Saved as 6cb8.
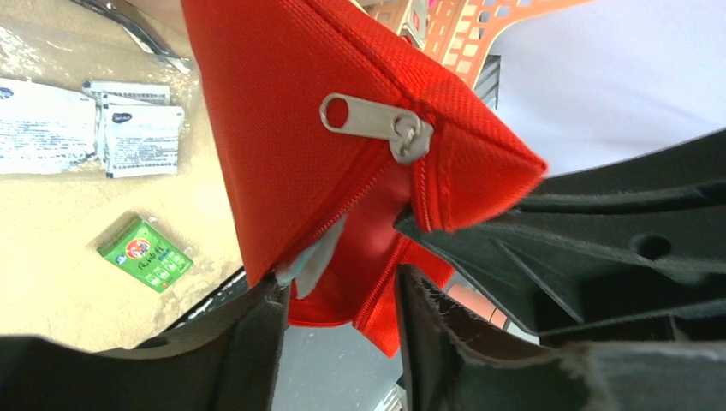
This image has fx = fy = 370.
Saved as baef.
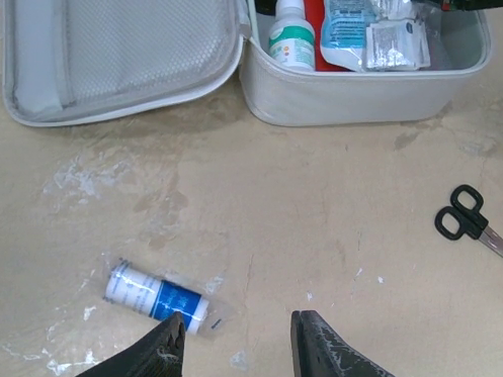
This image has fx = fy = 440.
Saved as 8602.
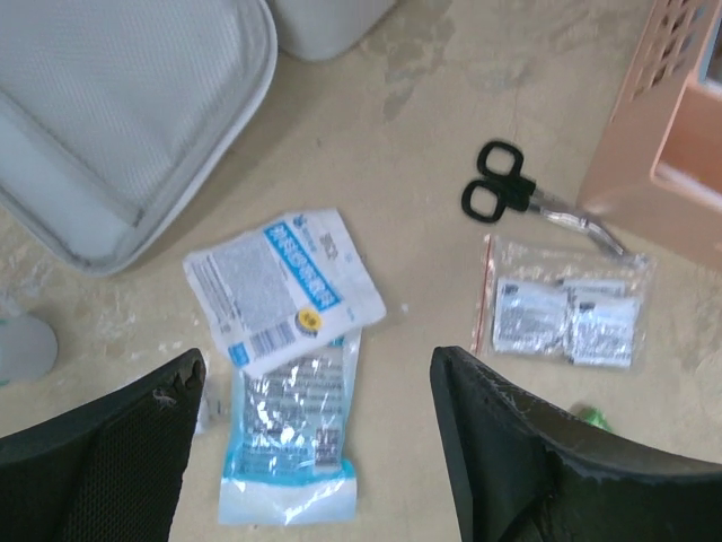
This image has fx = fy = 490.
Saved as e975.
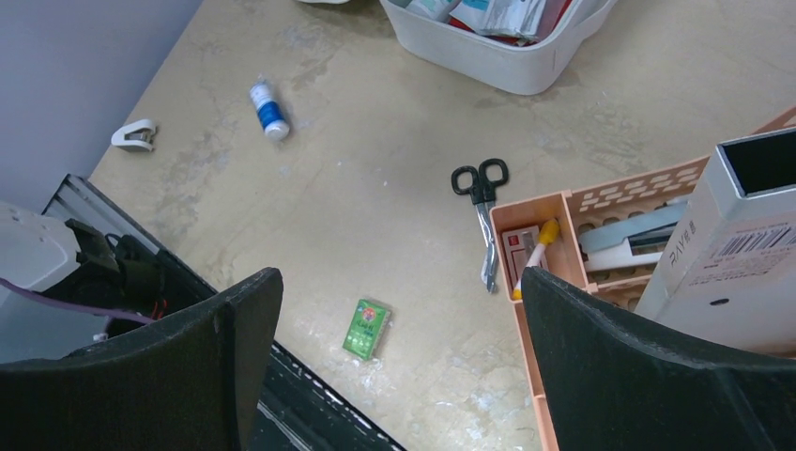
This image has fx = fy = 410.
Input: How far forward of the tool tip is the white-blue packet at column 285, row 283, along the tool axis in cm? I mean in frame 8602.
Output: 13.5
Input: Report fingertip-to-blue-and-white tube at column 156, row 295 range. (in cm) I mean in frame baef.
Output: 21.5
